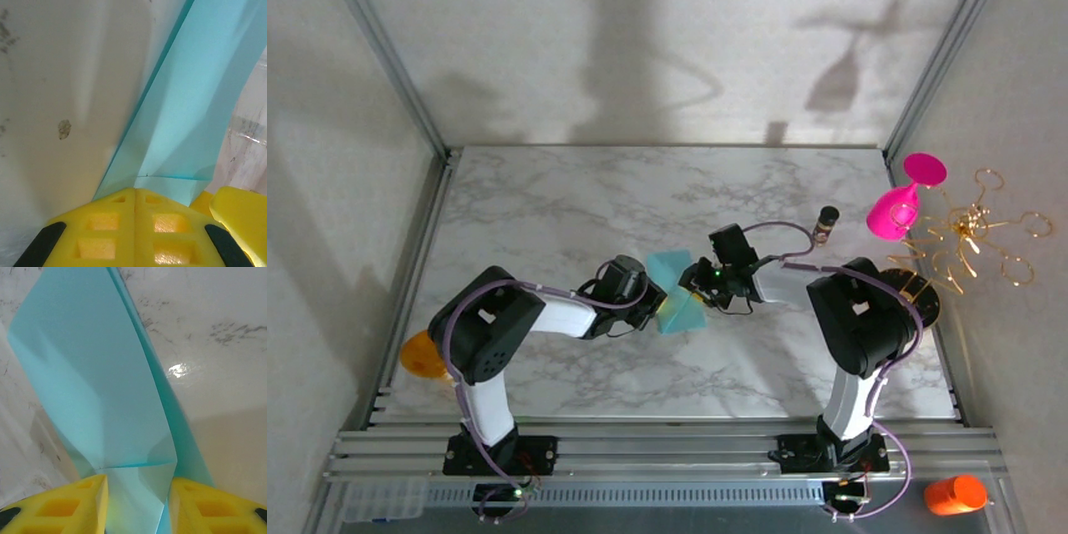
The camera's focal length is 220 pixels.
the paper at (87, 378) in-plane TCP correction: left: 0.03 meters, up: 0.04 meters
